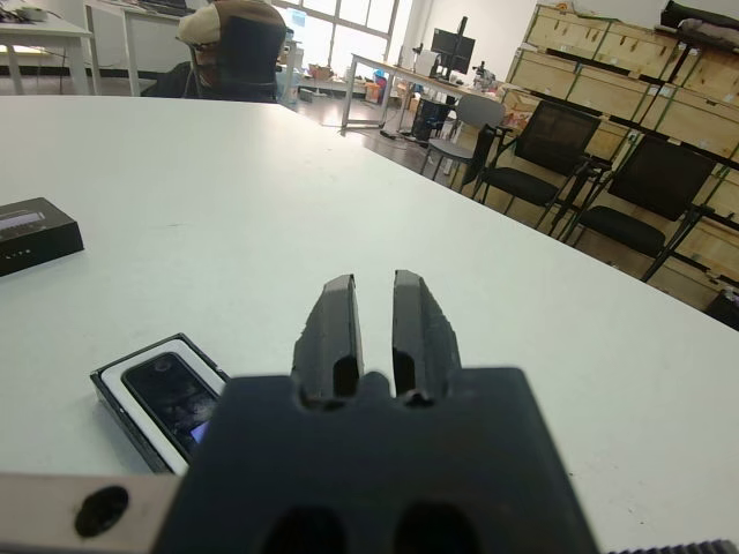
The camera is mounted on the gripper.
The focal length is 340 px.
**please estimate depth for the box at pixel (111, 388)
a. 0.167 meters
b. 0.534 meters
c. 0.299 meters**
a.

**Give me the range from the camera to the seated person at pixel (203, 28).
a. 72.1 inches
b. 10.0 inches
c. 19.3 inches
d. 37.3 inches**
a.

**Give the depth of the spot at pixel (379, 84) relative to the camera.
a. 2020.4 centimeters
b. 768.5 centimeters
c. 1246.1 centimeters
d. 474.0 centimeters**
d.

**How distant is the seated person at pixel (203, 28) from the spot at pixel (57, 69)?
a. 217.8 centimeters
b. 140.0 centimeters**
a.

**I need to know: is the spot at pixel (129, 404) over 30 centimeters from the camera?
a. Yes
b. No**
b.

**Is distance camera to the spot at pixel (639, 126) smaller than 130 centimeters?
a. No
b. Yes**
a.

